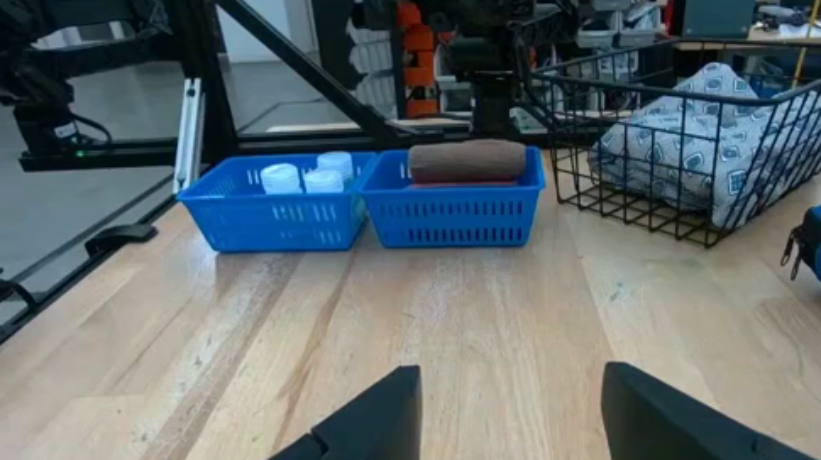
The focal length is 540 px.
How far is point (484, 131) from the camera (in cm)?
69.6
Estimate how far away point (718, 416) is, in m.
0.078
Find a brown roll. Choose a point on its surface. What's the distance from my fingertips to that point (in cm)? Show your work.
Where the fingertips would meet: pixel (511, 382), depth ≈ 10.9 cm
Brown roll: pixel (483, 159), depth ≈ 48.8 cm
Ahead = object depth - fingertip depth = 48.8 - 10.9 = 37.9 cm
Right of the fingertips ≈ 1.1 cm
Down from the fingertips ≈ -13.6 cm
Total distance = √(ahead² + right² + down²) = √(37.9² + 1.1² + (-13.6)²) = 40.3 cm
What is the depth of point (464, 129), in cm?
74.5
